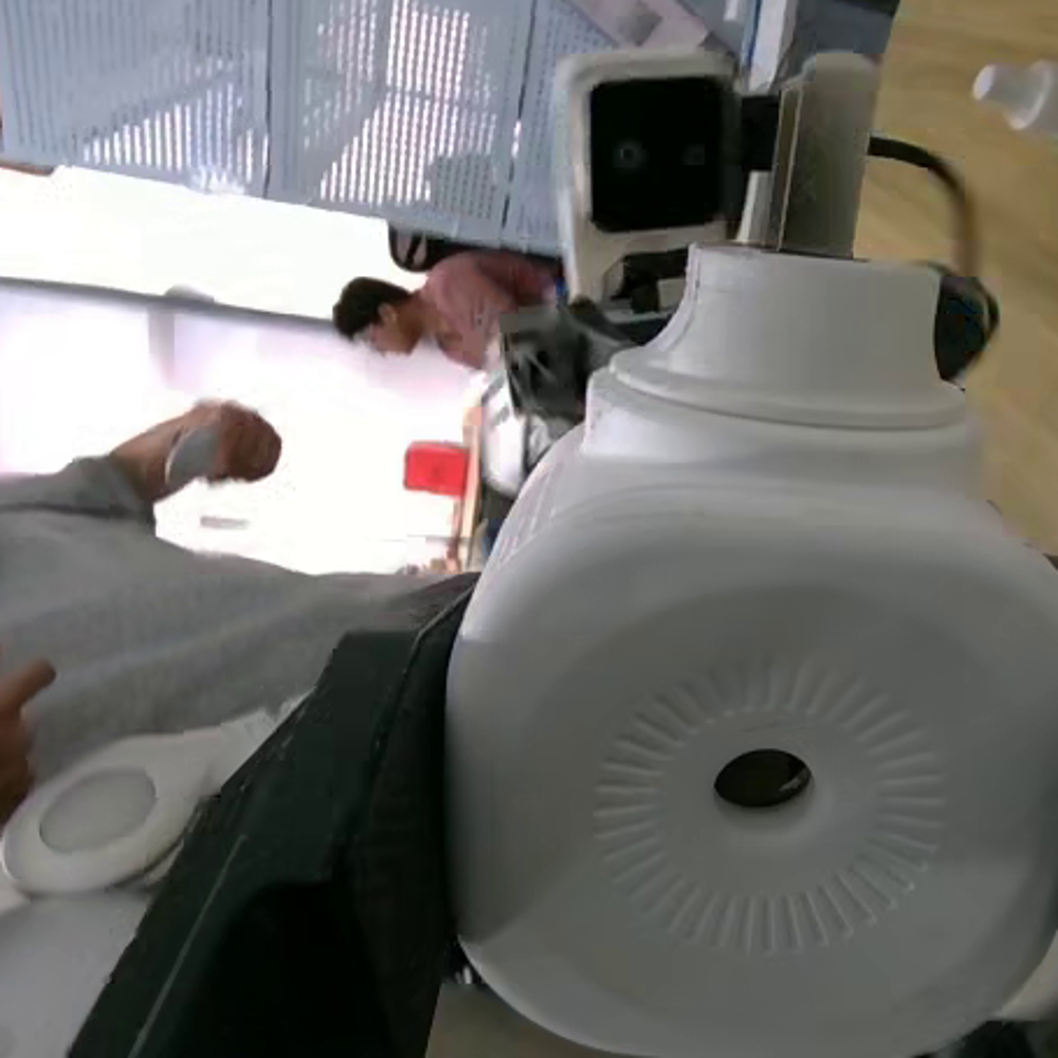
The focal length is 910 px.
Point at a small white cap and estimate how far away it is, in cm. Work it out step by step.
Pixel: (1042, 98)
Opposite edges: (1024, 130), (1036, 64)
Span in the image = √((1036 − 1024)² + (130 − 64)²) = 67 px
Actual span ≈ 2.6 cm
Depth = focal length × actual span ÷ span in the image = 910 × 2.6 ÷ 67 = 35.3 cm
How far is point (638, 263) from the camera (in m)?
0.249
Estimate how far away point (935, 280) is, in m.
0.075
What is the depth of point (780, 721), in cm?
7.6
